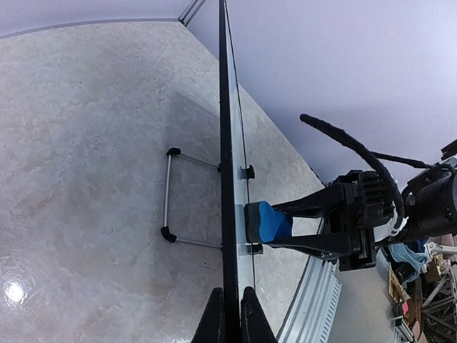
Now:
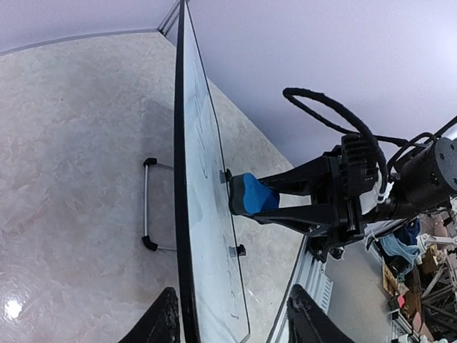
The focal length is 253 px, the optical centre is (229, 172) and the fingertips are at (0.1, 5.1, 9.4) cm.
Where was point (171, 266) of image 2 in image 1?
[184, 258]
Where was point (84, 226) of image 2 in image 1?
[97, 213]
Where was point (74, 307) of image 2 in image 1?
[82, 297]
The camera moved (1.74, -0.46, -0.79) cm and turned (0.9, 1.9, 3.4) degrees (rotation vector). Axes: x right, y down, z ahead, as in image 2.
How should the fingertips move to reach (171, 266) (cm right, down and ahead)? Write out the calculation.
Match in image 1: (184, 258)
Lens distortion: small
Corrected for the turn = (184, 258) rotated by (-0.9, -1.9, -3.4) degrees = (180, 266)
Parallax in x = 180 - 171 = 9 px, too small to triangulate
Estimated depth ≈ 33.3 cm
Right of the camera ≈ -8.2 cm
Down from the camera ≈ 13.2 cm
Offset = (right, down, depth) - fingertips = (-8.2, 13.2, 33.3) - (0.1, 5.1, 9.4) = (-8.3, 8.1, 23.9) cm
Between the fingers? no
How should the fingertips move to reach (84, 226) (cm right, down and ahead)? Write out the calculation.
Match in image 1: (97, 213)
Lens distortion: too large to triangulate
Estimated depth ≈ 28.4 cm
Right of the camera ≈ -18.6 cm
Down from the camera ≈ 7.1 cm
Offset = (right, down, depth) - fingertips = (-18.6, 7.1, 28.4) - (0.1, 5.1, 9.4) = (-18.7, 2.0, 19.0) cm
Between the fingers? no
